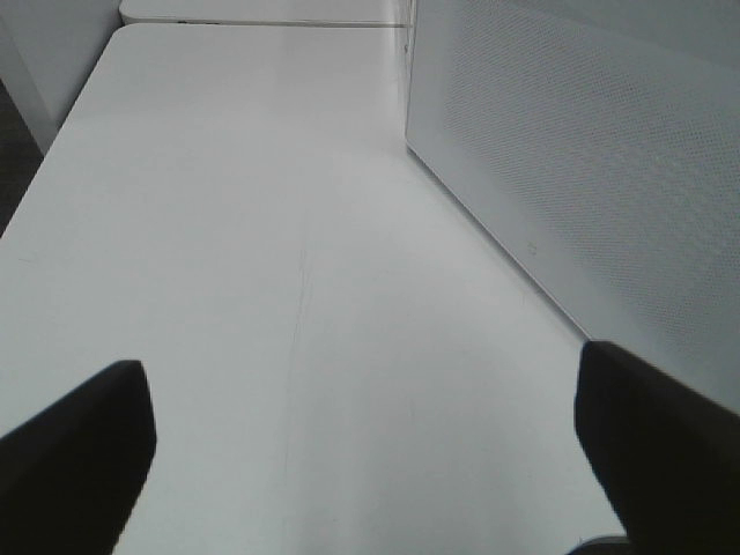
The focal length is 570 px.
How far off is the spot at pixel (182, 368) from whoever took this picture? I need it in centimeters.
40.2 centimeters from the camera.
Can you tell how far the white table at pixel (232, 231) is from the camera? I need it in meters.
Maybe 0.487 meters.
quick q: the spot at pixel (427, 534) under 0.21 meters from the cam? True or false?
false
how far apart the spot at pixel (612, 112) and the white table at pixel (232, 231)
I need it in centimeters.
They're about 30.7 centimeters apart.
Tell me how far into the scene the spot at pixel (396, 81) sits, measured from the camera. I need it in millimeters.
The camera is 635 millimeters from the spot at pixel (396, 81).
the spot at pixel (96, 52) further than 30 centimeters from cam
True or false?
true
